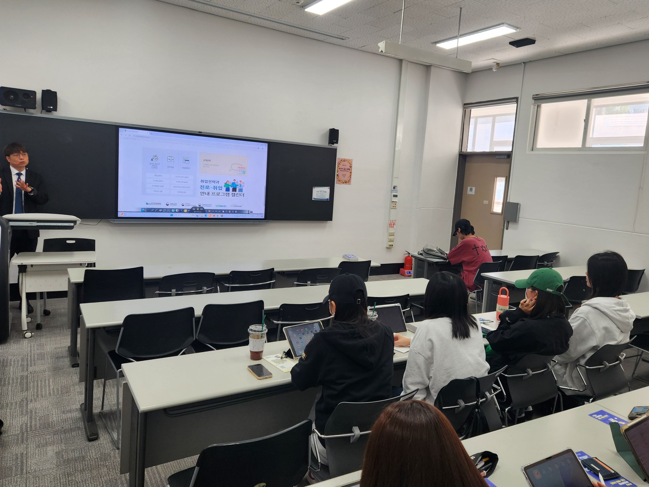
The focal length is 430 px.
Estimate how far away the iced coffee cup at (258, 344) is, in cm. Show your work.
Opposite edges: (257, 324), (257, 360)
Physical size ≈ 18.0 cm
Apparent size = 360 - 324 = 36 px
Distance from the camera = focal length × physical size / apparent size = 430 × 18.0 / 36 = 215.0 cm
